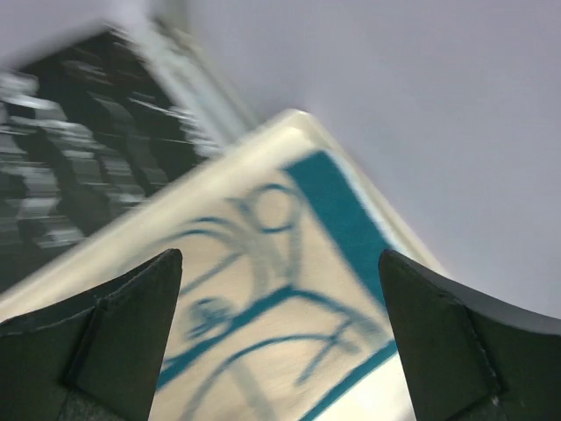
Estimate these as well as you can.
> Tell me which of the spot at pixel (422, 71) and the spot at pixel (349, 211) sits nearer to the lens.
That would be the spot at pixel (422, 71).
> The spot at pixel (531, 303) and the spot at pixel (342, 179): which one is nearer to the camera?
the spot at pixel (531, 303)
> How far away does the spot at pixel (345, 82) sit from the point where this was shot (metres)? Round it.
0.27 meters or so.
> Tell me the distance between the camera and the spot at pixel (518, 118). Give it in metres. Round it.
Approximately 0.18 meters.
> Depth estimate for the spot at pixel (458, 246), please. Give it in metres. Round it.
Around 0.28 meters.
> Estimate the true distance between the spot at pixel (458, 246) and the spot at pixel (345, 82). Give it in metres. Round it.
0.16 meters or so.
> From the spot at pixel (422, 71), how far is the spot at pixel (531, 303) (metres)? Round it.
Straight line: 0.19 meters.
